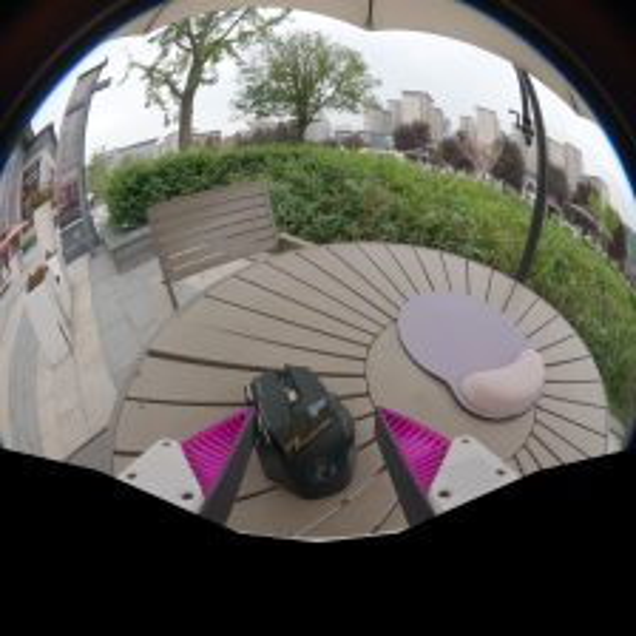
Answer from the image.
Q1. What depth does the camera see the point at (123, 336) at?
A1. 1370 mm

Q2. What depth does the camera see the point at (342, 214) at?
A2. 2020 mm

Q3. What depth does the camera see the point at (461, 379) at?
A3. 242 mm

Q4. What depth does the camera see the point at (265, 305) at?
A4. 358 mm

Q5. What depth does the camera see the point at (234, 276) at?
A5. 426 mm

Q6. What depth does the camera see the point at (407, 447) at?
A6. 105 mm

